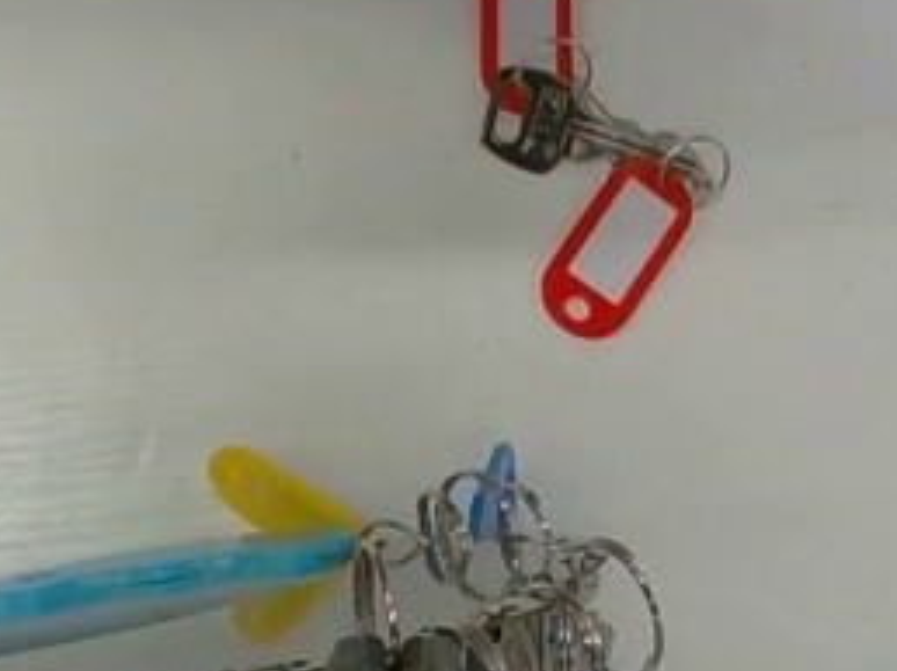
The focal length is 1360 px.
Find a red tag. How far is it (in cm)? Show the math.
Pixel: (599, 279)
Edge pixels: (579, 224), (657, 277)
Size in the image = √((657 - 579)² + (277 - 224)²) = 94 px
Actual size ≈ 2.1 cm
Distance from the camera = focal length × actual size / size in the image = 1360 × 2.1 / 94 = 30.4 cm
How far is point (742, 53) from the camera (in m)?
0.34
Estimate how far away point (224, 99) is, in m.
0.30
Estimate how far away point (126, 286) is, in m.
0.28
